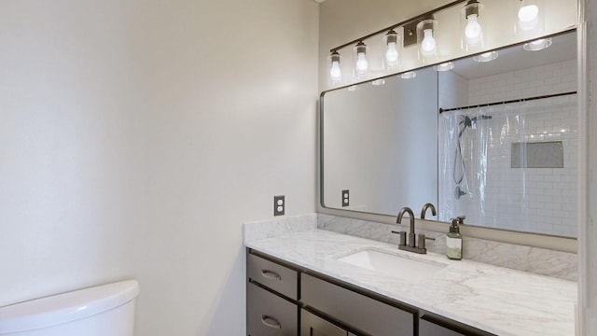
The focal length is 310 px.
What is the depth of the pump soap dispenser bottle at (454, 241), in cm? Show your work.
Endpoints: (454, 218), (454, 260)
True size ≈ 19.6 cm
Size in pixels = 260 − 218 = 42 px
Depth = focal length × true size / size in pixels = 310 × 19.6 / 42 = 144.7 cm
